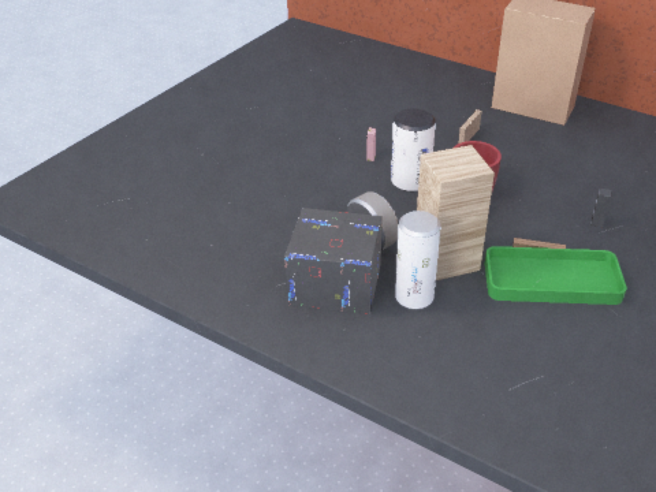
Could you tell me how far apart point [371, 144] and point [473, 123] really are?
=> 201mm.
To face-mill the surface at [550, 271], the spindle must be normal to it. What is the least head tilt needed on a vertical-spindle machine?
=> 0 deg.
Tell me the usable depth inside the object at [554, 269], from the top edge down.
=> 18mm.
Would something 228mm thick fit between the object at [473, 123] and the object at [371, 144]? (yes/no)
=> No.
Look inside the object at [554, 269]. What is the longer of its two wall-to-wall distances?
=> 181mm.
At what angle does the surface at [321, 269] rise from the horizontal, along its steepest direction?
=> 90 deg.
